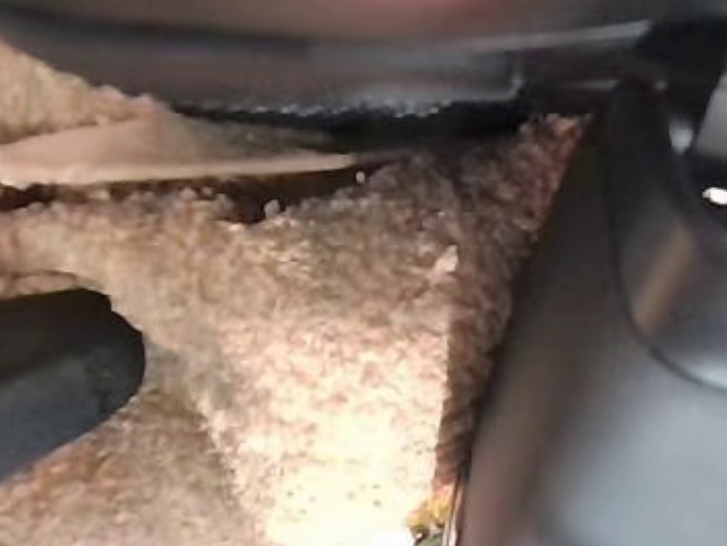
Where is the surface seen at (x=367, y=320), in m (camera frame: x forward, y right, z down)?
(0.082, 0.001, 0.006)

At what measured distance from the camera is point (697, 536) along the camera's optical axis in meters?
0.066

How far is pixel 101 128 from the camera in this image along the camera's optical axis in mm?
95

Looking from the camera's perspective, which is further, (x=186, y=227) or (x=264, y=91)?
(x=186, y=227)

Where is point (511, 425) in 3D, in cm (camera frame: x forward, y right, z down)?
(7.6, 1.9, 1.9)

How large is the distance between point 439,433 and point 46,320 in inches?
2.29

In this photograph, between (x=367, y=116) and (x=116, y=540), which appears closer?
(x=367, y=116)

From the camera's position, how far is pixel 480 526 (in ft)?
0.270

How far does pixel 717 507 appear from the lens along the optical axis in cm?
6.3

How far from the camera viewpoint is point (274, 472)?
93mm

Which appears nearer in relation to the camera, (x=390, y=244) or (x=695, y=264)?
(x=695, y=264)

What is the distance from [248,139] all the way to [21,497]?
74mm

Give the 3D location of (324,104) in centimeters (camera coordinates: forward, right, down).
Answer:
(6.9, -0.4, -1.8)

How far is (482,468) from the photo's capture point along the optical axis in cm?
8.2

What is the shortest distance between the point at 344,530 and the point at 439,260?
0.046 meters

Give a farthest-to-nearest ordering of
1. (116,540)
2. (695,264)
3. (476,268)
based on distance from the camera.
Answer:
(116,540), (476,268), (695,264)

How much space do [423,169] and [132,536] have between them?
0.261 feet

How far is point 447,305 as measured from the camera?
80 millimetres

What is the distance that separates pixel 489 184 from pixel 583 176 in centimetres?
1.7

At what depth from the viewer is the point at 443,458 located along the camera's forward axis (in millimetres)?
88

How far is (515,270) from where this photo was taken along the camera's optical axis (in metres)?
0.079

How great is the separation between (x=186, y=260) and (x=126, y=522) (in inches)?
1.93

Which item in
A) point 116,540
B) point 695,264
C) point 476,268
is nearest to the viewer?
point 695,264
